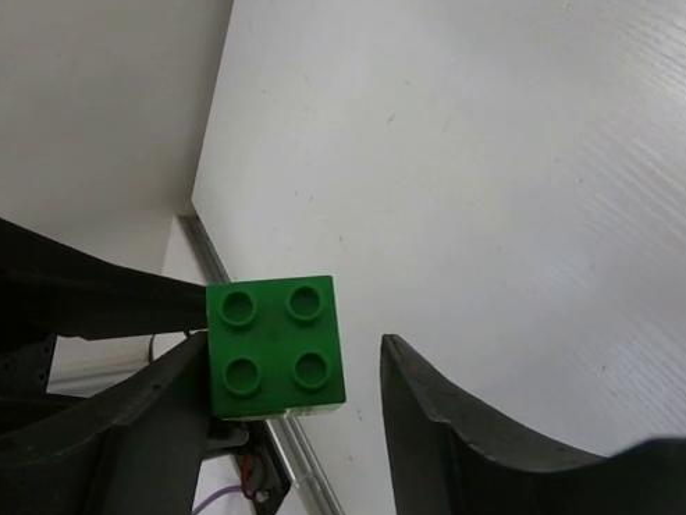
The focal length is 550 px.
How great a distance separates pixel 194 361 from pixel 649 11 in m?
0.223

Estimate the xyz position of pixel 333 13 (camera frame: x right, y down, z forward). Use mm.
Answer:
(-8, -180, 407)

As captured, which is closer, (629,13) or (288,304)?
(288,304)

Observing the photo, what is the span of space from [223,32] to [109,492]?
0.592 m

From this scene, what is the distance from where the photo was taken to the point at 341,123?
0.404 meters

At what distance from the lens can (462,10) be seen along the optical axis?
30.5 centimetres

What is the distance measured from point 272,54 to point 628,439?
408mm

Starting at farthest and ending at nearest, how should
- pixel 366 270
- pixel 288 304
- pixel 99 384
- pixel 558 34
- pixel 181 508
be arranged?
pixel 99 384
pixel 366 270
pixel 558 34
pixel 288 304
pixel 181 508

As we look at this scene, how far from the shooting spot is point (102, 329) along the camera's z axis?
0.588ft

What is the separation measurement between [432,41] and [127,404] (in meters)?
0.292

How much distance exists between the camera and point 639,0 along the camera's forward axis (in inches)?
8.94

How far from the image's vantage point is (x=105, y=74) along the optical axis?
22.03 inches

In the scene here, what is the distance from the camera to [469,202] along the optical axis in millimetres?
306

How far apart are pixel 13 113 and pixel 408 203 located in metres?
0.439

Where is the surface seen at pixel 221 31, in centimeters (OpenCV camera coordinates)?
(-13.1, -24.3, 58.6)

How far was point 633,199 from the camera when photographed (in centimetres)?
23.2

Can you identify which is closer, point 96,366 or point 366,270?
point 366,270

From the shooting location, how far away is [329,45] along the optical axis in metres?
0.414

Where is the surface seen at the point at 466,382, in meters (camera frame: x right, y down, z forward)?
(0.070, 0.071, 0.314)

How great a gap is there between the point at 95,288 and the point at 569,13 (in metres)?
0.233

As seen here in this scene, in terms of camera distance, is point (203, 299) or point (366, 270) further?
point (366, 270)

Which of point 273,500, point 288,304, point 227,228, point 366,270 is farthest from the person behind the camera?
point 227,228

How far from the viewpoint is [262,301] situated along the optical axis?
0.130 metres
